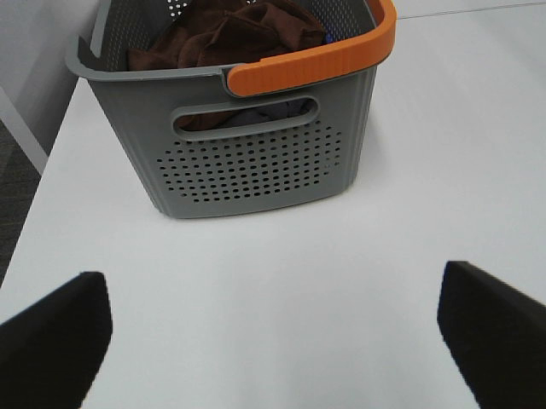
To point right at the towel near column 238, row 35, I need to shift three centimetres to the left and six centimetres up.
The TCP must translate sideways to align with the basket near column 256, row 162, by one centimetre to the left.
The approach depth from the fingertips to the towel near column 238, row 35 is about forty-one centimetres.
